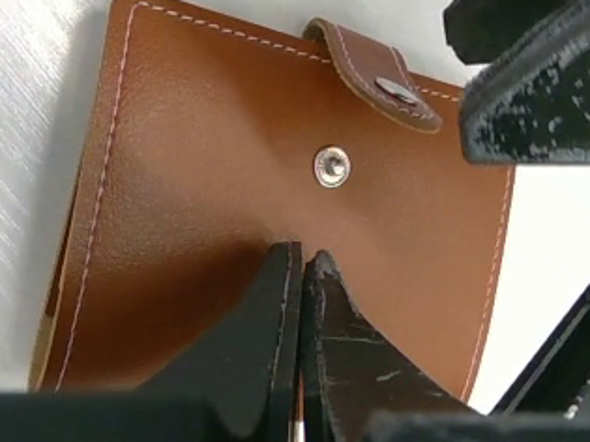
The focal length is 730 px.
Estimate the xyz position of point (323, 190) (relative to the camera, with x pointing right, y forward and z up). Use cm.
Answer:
(0.6, 15.5, 0.7)

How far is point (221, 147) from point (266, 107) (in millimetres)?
12

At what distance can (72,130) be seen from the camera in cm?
14.3

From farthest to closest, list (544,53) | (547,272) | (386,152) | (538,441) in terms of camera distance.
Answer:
(547,272)
(386,152)
(544,53)
(538,441)

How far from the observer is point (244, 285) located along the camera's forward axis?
0.495ft

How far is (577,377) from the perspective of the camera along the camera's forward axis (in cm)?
22.1

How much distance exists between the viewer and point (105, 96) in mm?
134

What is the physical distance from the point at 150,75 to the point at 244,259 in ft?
0.135

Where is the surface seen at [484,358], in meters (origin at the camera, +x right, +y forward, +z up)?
(0.052, 0.202, -0.037)

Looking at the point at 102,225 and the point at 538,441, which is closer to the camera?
the point at 538,441

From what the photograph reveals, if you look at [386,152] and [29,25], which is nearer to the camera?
[29,25]

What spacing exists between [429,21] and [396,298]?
0.072 m

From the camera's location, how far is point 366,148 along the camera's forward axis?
0.517 ft

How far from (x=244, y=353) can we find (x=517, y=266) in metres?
0.133

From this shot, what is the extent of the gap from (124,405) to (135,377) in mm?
114

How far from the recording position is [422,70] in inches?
7.27

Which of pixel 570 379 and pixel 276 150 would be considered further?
pixel 570 379

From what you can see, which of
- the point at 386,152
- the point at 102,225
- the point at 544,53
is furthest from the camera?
the point at 386,152

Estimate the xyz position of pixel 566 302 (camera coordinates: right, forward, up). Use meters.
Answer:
(0.080, 0.217, -0.024)

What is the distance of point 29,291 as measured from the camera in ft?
0.465

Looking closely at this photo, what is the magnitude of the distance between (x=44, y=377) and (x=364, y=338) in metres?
0.068

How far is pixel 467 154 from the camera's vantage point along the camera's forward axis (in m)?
0.123

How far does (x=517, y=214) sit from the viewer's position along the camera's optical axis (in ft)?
0.671
